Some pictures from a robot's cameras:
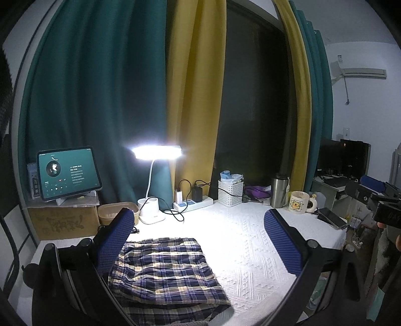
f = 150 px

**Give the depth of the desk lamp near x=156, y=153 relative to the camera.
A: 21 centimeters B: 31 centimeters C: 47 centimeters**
C

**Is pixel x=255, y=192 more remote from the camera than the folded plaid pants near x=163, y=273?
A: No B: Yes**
B

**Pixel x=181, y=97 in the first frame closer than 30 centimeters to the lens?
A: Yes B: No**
B

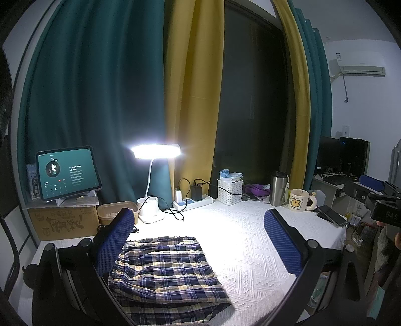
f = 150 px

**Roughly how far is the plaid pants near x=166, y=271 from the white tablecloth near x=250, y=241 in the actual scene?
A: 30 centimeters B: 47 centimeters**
A

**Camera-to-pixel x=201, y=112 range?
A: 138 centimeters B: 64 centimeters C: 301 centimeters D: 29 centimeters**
B

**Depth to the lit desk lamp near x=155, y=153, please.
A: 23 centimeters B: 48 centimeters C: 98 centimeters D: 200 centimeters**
B

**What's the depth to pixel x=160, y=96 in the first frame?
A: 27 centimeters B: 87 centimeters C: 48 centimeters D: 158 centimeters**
C

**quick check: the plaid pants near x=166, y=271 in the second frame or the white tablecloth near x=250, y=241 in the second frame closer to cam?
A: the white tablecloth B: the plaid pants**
B

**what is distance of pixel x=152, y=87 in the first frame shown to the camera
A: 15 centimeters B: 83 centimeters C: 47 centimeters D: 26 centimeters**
C

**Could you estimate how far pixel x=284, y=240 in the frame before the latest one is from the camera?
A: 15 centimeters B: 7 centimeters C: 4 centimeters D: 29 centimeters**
B

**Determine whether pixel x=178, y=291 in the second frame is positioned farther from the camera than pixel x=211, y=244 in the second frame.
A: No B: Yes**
A

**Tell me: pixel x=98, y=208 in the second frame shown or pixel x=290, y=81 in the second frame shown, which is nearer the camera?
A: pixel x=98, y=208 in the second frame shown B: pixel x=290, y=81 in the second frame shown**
A

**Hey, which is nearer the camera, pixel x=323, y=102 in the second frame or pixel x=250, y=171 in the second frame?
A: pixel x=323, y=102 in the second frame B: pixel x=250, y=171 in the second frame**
B

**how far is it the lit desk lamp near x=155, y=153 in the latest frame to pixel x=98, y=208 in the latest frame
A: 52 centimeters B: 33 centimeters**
B

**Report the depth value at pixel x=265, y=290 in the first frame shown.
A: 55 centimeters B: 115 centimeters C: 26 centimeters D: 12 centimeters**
C

